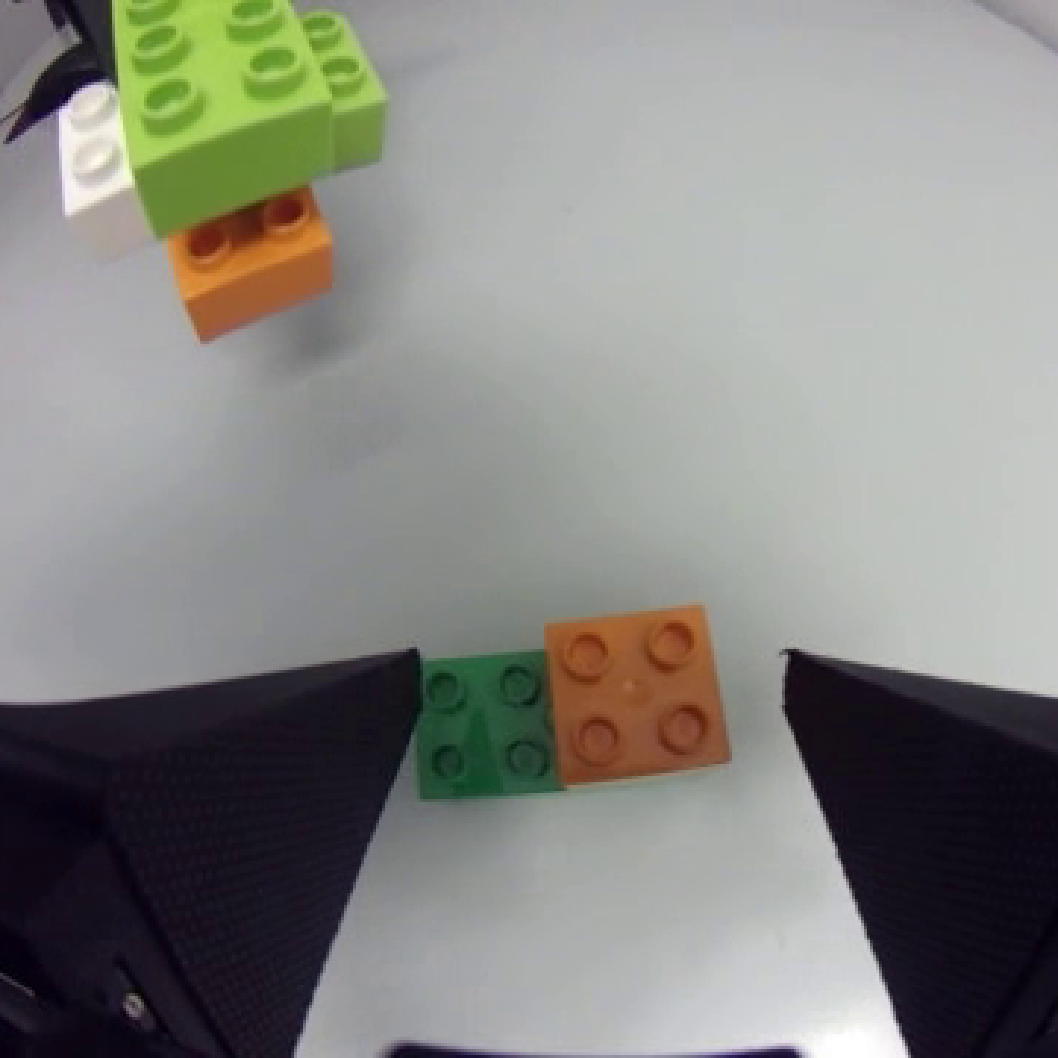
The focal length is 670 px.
Prompt: Not the length, the width: how wide is the orange brick seen at (627, 662)? A rough figure will do.
Response: 31 mm

Prompt: What is the depth value of the lime green brick seen at (360, 101)? A rough figure will do.
Response: 99 mm

